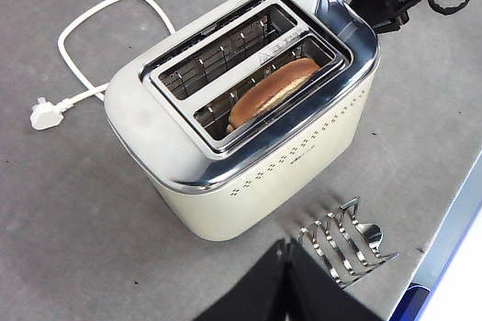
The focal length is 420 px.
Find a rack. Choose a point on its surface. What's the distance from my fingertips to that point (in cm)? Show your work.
Where the fingertips would meet: at (289, 268), depth ≈ 12.3 cm
Rack: at (342, 242), depth ≈ 49.8 cm
Ahead = object depth − fingertip depth = 49.8 − 12.3 = 37.5 cm
Right of the fingertips ≈ 6.7 cm
Down from the fingertips ≈ 5.9 cm
Straight-line distance = √(ahead² + right² + down²) = √(37.5² + 6.7² + 5.9²) = 38.5 cm
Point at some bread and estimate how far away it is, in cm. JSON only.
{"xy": [274, 91], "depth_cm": 35.6}
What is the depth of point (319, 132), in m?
0.396
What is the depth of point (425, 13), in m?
0.648
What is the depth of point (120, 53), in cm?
60.2
